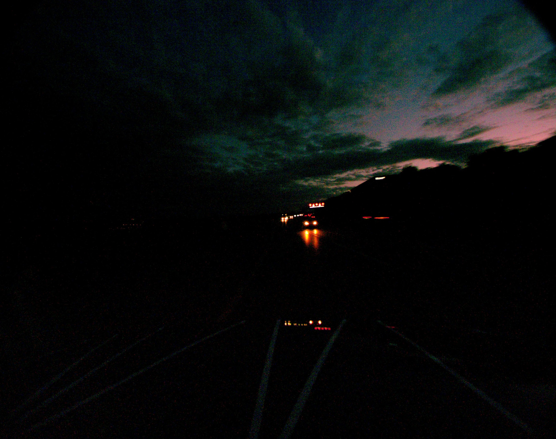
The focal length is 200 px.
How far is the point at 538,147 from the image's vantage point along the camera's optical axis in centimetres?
2765

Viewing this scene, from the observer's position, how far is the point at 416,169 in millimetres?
56366

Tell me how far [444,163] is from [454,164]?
216 cm

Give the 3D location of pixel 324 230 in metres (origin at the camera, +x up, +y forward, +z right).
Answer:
(-1.09, 23.15, 5.42)

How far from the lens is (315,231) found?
22901mm

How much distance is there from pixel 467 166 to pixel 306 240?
45.9m

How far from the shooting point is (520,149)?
31.8m

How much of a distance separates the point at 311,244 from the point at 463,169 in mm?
53040

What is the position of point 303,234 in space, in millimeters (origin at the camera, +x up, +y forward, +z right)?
(-1281, 20133, 2518)

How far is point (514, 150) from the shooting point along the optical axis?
1259 inches

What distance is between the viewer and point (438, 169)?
47894mm

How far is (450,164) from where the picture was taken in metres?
46.8

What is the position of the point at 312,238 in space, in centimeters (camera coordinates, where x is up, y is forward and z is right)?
(-134, 1588, 270)

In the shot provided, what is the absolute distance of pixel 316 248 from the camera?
1059 centimetres

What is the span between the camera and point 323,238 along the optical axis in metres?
15.6
